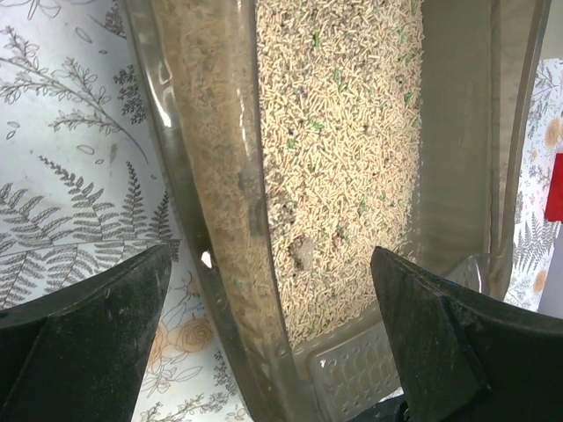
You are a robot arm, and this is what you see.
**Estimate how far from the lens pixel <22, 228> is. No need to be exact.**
~18 cm

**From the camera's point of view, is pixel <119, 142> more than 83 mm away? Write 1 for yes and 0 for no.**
1

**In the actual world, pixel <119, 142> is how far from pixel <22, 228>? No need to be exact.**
~7 cm

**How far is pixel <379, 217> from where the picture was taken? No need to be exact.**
~31 cm

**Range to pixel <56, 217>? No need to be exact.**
~19 cm

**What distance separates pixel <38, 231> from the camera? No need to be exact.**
~19 cm

